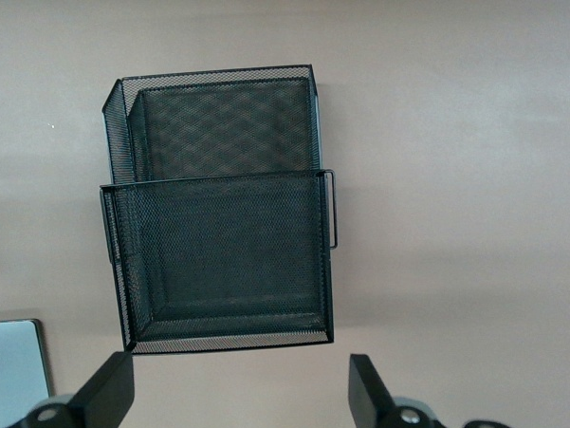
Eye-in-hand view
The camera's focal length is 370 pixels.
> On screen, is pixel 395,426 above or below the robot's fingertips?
Below.
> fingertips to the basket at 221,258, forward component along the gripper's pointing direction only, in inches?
About 15.5 in.
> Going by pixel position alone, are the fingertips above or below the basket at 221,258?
Below.
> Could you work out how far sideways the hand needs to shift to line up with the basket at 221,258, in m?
0.058 m left.
